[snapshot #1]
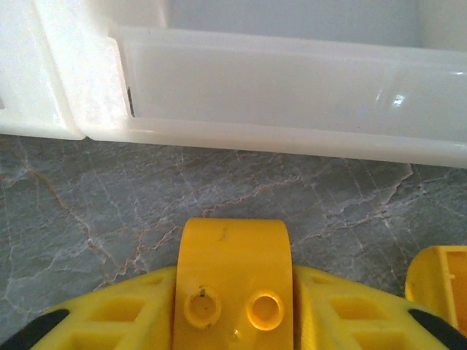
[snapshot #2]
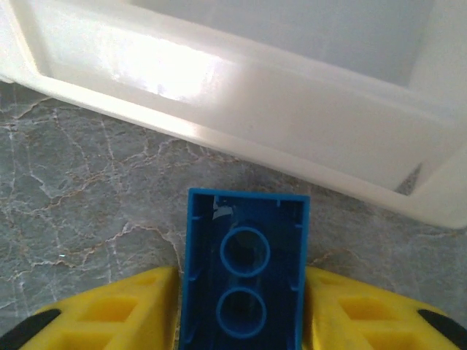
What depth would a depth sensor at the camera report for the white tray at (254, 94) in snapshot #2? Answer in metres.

0.056 meters

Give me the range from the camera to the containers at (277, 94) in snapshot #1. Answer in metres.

0.067 meters

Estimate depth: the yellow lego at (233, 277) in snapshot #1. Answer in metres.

0.074 meters

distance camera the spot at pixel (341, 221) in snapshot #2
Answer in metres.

0.094 meters

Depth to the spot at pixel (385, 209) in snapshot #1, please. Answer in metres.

0.100 meters

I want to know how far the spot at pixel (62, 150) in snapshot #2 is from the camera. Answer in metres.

0.104 meters

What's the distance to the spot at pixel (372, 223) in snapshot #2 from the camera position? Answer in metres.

0.093 meters

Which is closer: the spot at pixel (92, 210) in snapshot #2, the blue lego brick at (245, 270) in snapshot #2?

The blue lego brick at (245, 270) in snapshot #2

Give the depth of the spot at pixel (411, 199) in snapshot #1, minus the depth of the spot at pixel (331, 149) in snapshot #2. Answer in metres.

0.042 meters

